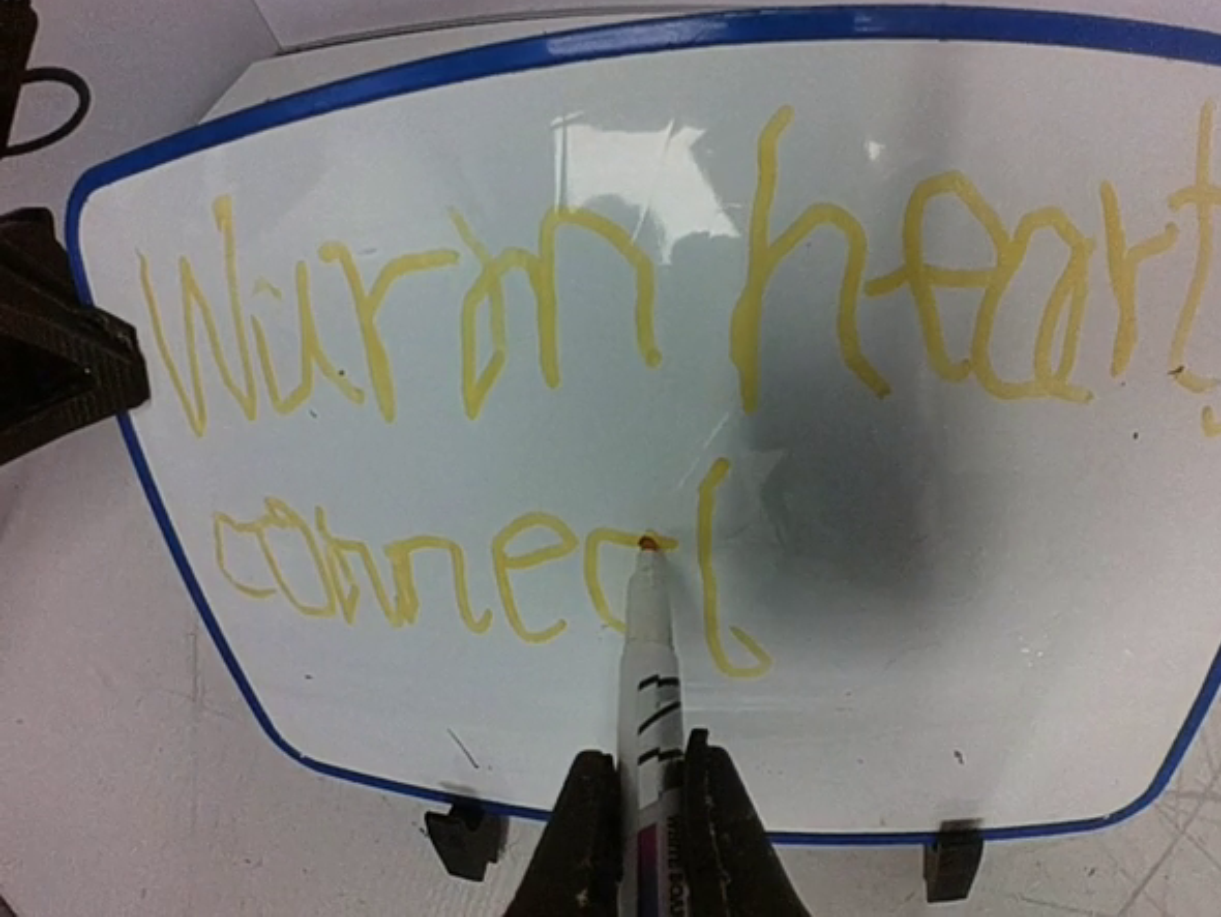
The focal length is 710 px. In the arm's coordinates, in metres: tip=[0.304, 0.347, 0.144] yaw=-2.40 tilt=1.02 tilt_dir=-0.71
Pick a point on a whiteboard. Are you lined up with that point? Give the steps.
Whiteboard: at (973, 586)
Spot straight below the gripper: (741, 795)
Offset right in the picture ≈ 0.059 m
Offset up in the picture ≈ 0.035 m
Picture right, in the arm's axes = (cos(yaw), sin(yaw)) = (cos(-2.40), sin(-2.40)) = (-0.737, -0.675)
Picture up, in the arm's axes = (-sin(yaw), cos(yaw)) = (0.675, -0.737)
Move = offset right × picture right + offset up × picture up = 0.059 × (-0.737, -0.675) + 0.035 × (0.675, -0.737) = (-0.020, -0.066) m
Goal = tip + move = (0.304, 0.347) + (-0.020, -0.066) = (0.284, 0.281) m
Length of the move = √((-0.020)² + (-0.066)²) = 0.069 m
Lined up (within 0.02 m)? 0.069 ≥ 0.02, so no
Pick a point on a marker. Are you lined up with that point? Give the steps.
Marker: at (648, 648)
Spot straight below the gripper: (741, 795)
Offset right in the picture ≈ -0.004 m
Offset up in the picture ≈ 0.021 m
Picture right, in the arm's axes = (cos(yaw), sin(yaw)) = (cos(-2.40), sin(-2.40)) = (-0.737, -0.675)
Picture up, in the arm's axes = (-sin(yaw), cos(yaw)) = (0.675, -0.737)
Move = offset right × picture right + offset up × picture up = -0.004 × (-0.737, -0.675) + 0.021 × (0.675, -0.737) = (0.017, -0.013) m
Goal = tip + move = (0.304, 0.347) + (0.017, -0.013) = (0.321, 0.334) m
Length of the move = √(0.017² + (-0.013)²) = 0.021 m
Lined up (within 0.02 m)? 0.021 ≥ 0.02, so no
